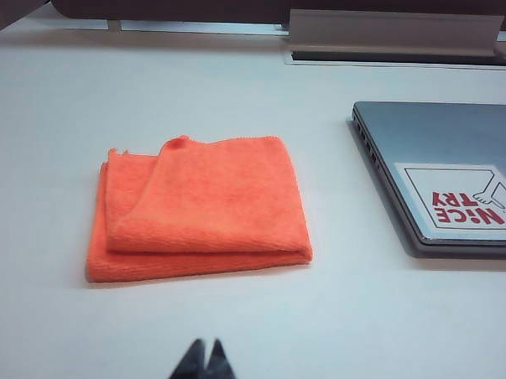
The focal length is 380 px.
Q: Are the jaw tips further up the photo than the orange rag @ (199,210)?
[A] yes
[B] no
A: [B]
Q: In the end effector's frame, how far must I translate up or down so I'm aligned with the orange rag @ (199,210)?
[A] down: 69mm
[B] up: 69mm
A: [A]
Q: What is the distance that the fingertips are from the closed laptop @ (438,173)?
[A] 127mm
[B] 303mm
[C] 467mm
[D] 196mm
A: [B]
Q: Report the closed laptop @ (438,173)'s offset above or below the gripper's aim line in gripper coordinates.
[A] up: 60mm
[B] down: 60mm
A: [B]
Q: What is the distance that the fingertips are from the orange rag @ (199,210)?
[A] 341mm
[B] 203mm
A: [B]
